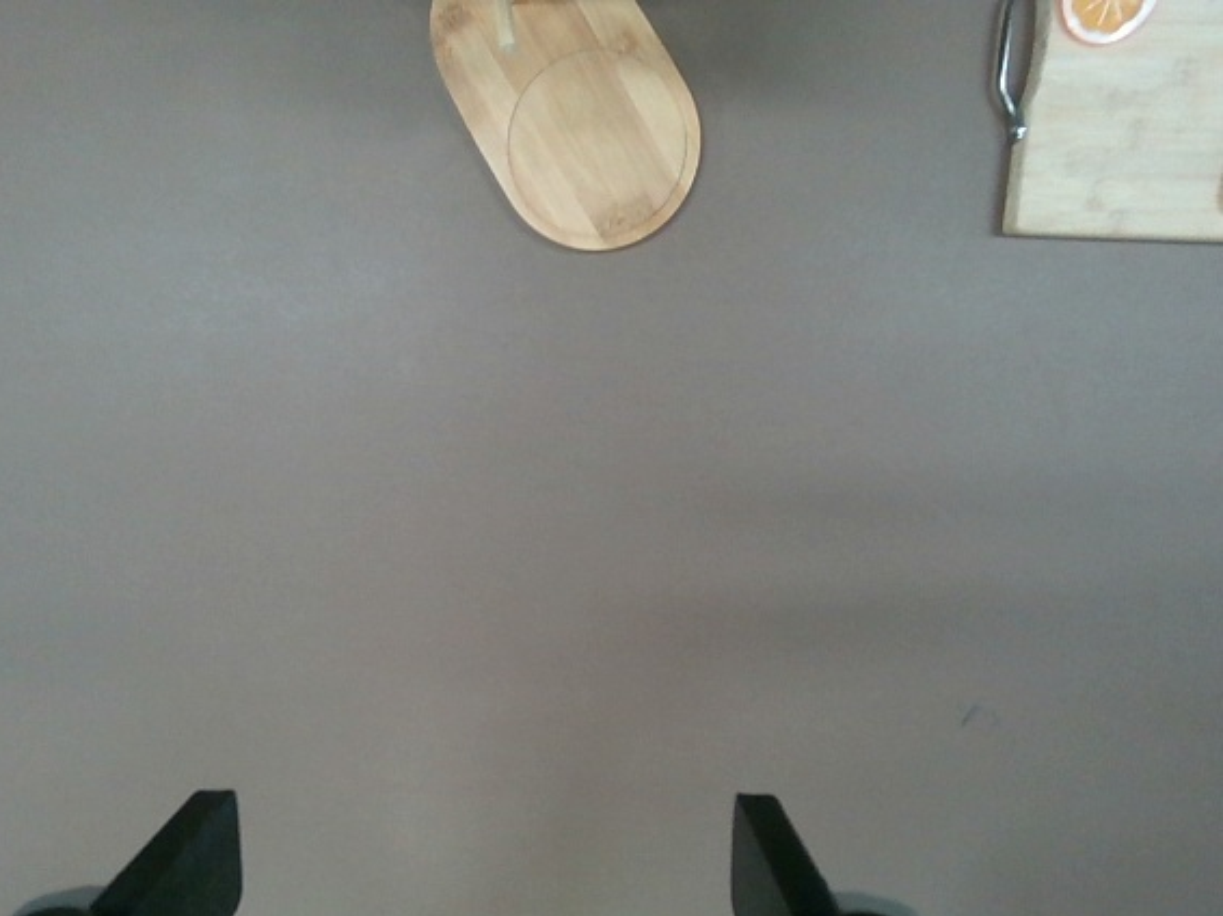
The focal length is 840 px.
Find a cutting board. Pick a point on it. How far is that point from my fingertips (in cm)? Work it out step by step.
Where the fingertips would meet: at (485, 844), depth ≈ 16.4 cm
Cutting board: at (1120, 156), depth ≈ 54.7 cm
Forward = object depth - fingertip depth = 54.7 - 16.4 = 38.3 cm
Right of the fingertips ≈ 39.4 cm
Down from the fingertips ≈ -30.7 cm
Straight-line distance = √(forward² + right² + down²) = √(38.3² + 39.4² + (-30.7)²) = 62.9 cm
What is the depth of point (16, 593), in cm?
63.1
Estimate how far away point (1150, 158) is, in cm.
54.7
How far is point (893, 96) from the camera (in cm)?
55.8
